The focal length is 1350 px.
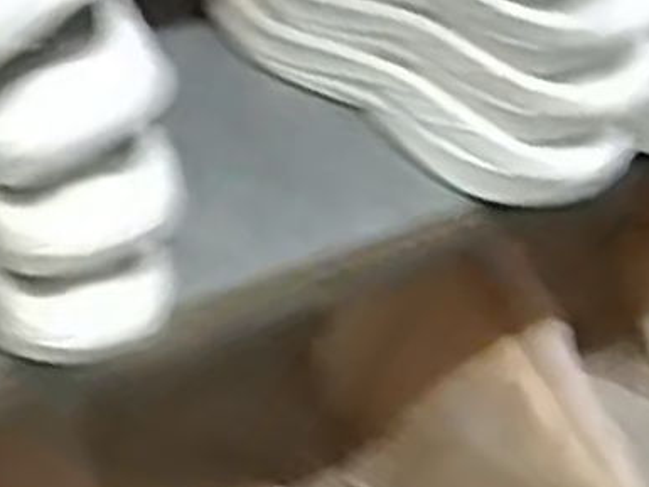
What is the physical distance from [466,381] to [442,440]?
8.3cm

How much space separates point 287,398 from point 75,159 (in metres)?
0.938

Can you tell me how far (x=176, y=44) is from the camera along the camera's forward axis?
770 millimetres

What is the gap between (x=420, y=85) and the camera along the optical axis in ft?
2.359

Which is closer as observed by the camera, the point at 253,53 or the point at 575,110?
the point at 575,110

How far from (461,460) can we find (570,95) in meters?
0.619

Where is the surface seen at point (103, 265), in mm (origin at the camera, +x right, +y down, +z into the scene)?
(-96, 10, 584)

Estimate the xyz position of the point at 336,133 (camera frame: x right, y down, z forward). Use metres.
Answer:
(0.006, -0.061, 0.752)

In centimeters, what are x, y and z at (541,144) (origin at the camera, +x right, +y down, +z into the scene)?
(11.1, -5.1, 69.2)

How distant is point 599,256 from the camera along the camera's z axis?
1.630m

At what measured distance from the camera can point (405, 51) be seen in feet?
2.351

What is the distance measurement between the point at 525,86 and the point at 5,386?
0.287 metres

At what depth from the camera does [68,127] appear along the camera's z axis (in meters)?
0.536

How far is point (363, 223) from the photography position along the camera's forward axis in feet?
2.335

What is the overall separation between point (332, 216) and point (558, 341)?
1.717ft

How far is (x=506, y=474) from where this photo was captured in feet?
3.867

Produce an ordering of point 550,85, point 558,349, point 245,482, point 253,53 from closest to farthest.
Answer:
point 550,85
point 253,53
point 558,349
point 245,482

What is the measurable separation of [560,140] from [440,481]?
62.7 cm

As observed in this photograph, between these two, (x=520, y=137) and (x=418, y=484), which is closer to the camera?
(x=520, y=137)

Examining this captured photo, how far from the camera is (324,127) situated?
2.479 feet

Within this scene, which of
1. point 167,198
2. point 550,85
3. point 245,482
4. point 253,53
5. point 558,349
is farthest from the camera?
point 245,482

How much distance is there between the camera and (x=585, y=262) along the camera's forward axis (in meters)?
1.637
